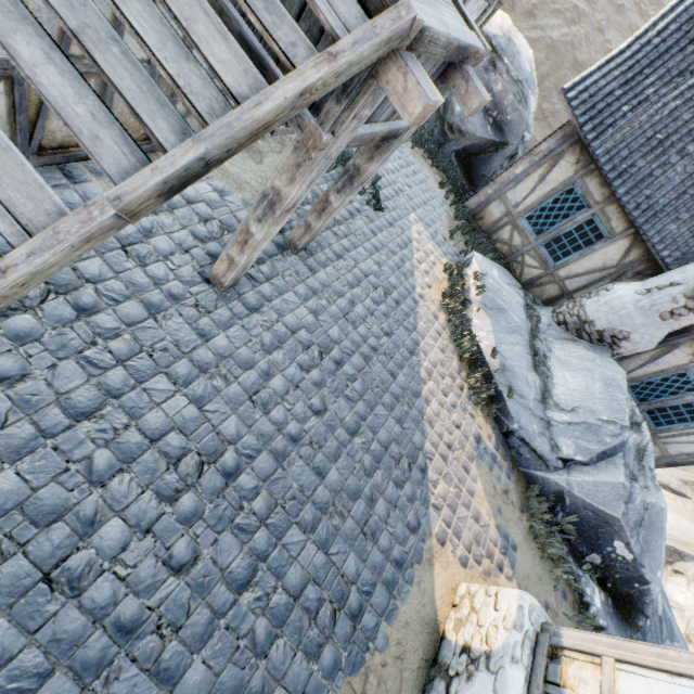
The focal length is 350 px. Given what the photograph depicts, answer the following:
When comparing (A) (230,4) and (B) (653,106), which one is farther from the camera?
(B) (653,106)

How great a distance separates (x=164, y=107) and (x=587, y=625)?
880cm

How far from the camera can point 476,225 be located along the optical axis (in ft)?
31.3

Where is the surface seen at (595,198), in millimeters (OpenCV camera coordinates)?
(5729, -3408, 7988)

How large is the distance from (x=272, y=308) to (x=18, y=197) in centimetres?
294

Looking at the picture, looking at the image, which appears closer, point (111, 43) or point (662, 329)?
point (111, 43)

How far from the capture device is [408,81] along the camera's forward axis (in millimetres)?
2027

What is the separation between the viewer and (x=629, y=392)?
9.14m

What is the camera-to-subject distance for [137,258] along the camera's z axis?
3.57 metres

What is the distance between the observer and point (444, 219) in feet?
28.8

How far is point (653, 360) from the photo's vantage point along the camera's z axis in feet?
27.8

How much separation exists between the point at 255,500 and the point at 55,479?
1.60 metres

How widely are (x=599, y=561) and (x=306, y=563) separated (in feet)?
20.0

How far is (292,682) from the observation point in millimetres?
3033

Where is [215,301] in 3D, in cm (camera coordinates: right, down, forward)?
(-150, -51, 394)

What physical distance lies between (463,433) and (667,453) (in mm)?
7704

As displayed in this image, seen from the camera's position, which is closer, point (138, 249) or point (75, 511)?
point (75, 511)

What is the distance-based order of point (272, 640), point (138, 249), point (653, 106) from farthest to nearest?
point (653, 106)
point (138, 249)
point (272, 640)

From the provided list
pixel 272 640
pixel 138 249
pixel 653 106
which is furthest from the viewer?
pixel 653 106

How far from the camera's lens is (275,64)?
2340 millimetres

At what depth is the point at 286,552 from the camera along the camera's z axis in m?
3.41

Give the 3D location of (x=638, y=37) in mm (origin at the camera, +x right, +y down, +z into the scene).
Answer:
(5821, -6190, 6938)

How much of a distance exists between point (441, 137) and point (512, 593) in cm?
1060
